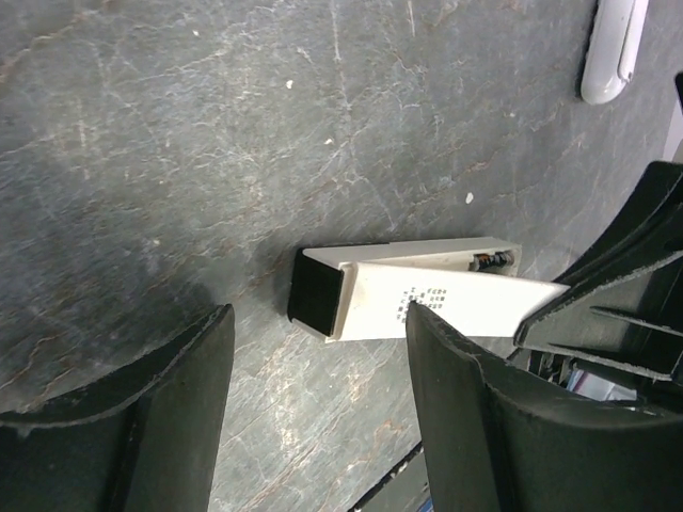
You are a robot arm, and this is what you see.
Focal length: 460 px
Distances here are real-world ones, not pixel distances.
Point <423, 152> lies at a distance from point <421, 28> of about 5.0 cm.
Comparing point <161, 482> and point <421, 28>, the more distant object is point <421, 28>.
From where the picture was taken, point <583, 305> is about 21.5 cm away.
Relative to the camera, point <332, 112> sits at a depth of 16.1 cm.
